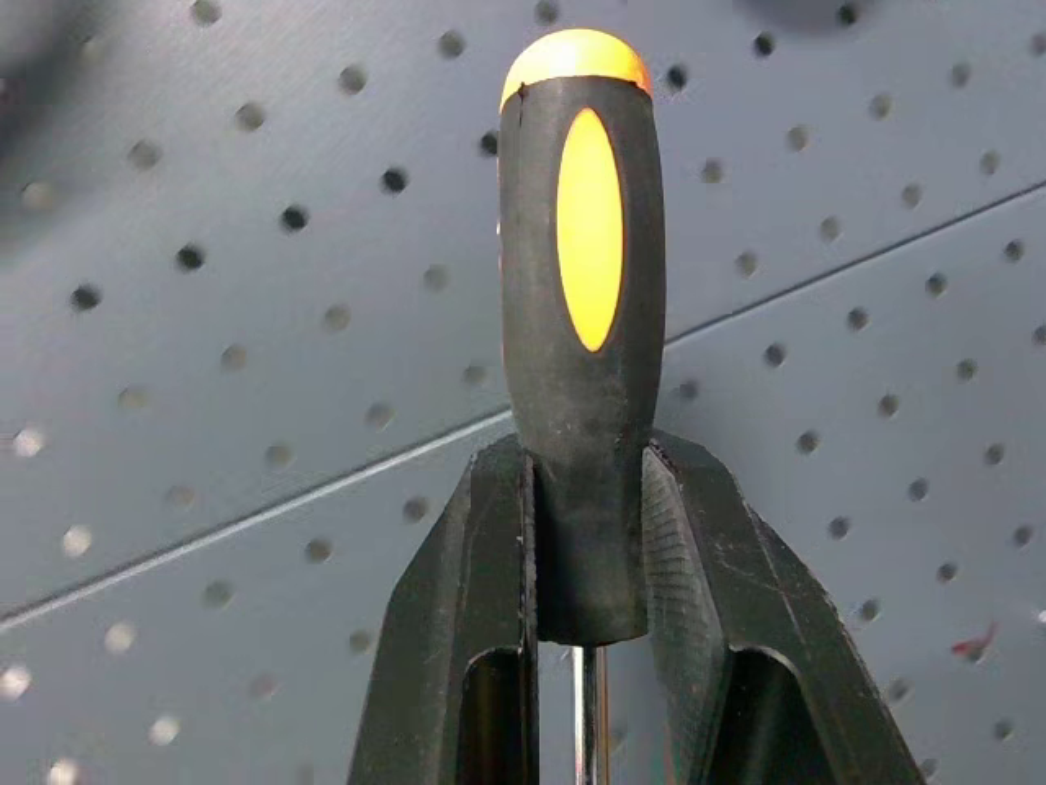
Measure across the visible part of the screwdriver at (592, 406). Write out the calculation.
Real size ~ 2.0 cm
Opposite edges: (512, 409), (654, 405)
Apparent size = sqrt((654 - 512)**2 + (409 - 405)**2) = 142 px
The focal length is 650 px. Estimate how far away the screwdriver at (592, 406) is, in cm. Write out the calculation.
Depth = focal length * real size / apparent size = 650 * 2.0 / 142 = 9.2 cm
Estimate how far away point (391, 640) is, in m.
0.064
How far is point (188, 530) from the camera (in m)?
0.144
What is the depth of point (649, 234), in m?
0.086
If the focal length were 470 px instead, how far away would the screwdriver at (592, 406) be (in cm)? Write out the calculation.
Depth = focal length * real size / apparent size = 470 * 2.0 / 142 = 6.6 cm
